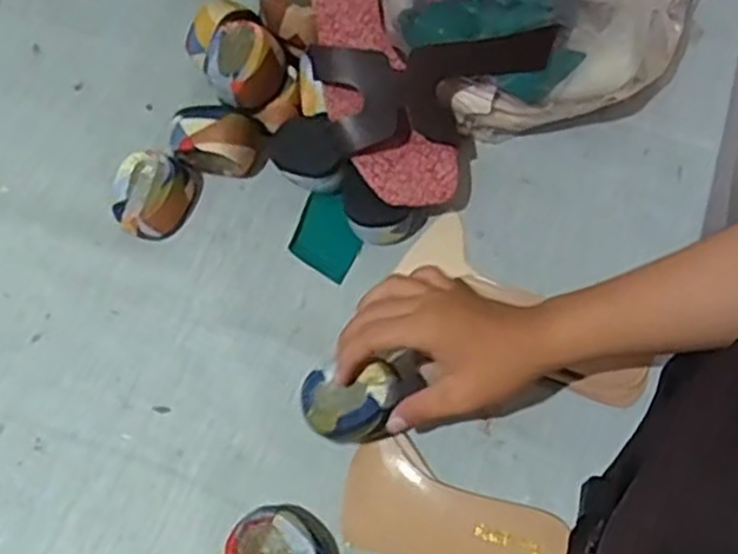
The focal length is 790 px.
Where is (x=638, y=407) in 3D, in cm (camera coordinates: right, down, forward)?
(18.7, 9.0, 53.0)

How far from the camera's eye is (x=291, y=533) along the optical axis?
19.61 inches

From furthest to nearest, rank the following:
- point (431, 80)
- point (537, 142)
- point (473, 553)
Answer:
1. point (537, 142)
2. point (431, 80)
3. point (473, 553)

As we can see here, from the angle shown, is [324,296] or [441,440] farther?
[324,296]

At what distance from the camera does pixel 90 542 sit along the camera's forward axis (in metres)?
0.541

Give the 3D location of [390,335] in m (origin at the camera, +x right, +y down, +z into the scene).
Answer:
(0.014, 0.034, 0.469)

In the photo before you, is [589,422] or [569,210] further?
[569,210]

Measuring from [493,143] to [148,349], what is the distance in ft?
0.986

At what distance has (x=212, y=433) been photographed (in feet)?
1.846

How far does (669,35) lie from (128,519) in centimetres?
53.0

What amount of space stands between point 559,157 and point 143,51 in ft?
1.174

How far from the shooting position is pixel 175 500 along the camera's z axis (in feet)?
1.792

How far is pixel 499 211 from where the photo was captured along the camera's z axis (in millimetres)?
607

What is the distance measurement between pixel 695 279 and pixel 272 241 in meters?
0.317

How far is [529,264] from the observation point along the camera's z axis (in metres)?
0.592

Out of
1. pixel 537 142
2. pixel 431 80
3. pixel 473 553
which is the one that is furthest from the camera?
pixel 537 142

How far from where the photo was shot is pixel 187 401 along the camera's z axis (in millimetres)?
571

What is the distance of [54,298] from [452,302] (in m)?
0.303

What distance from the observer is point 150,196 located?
0.597 meters

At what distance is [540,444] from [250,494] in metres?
0.197

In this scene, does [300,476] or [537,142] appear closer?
[300,476]

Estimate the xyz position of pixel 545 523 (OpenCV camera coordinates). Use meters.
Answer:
(0.117, 0.162, 0.510)

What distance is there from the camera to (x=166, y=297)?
600 millimetres
